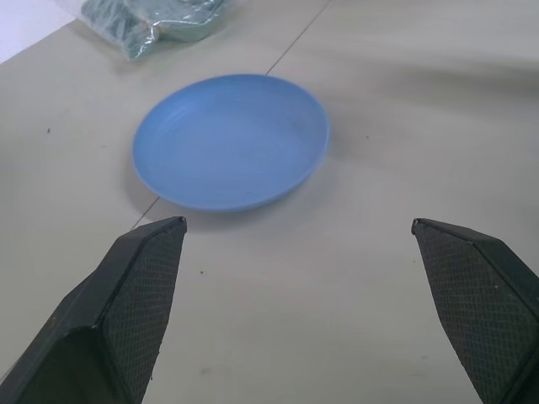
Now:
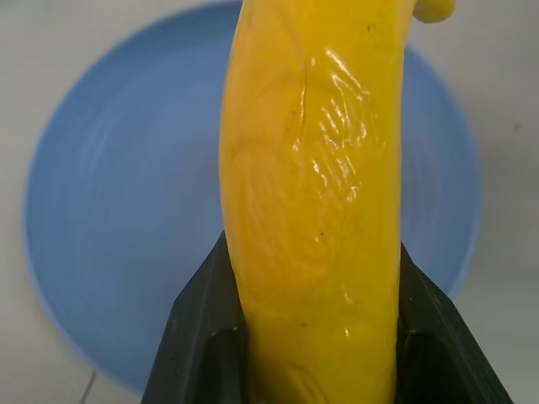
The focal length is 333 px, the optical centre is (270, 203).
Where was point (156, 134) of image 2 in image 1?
[192, 128]
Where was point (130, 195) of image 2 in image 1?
[174, 151]
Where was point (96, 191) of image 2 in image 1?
[158, 148]
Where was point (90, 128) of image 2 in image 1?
[161, 122]
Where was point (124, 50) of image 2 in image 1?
[185, 91]
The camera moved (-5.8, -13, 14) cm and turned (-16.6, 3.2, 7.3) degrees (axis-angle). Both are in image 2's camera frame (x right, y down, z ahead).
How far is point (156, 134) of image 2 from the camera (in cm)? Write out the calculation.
Same point in image 1: (192, 128)
Lens distortion: small
Without the rotation = (192, 128) rotated by (16.6, -3.2, -7.3) degrees = (145, 28)
Shift in y = 28 - 134 = -106 px
Pixels from centre = 28 - 203 = -175 px
Depth = (focal length * move down - pixels from centre * move ahead) / shift = (333 * (-13) - (-175) * 14) / (-106) = (-4329 - (-2450)) / (-106) = -1879 / (-106) = 17.7 cm
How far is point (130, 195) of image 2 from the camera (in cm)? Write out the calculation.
Same point in image 1: (174, 151)
Lens distortion: small
Without the rotation = (174, 151) rotated by (16.6, -3.2, -7.3) degrees = (131, 58)
Shift in y = 58 - 195 = -137 px
Pixels from centre = 58 - 203 = -145 px
Depth = (focal length * move down - pixels from centre * move ahead) / shift = (333 * (-13) - (-145) * 14) / (-137) = (-4329 - (-2030)) / (-137) = -2299 / (-137) = 16.8 cm
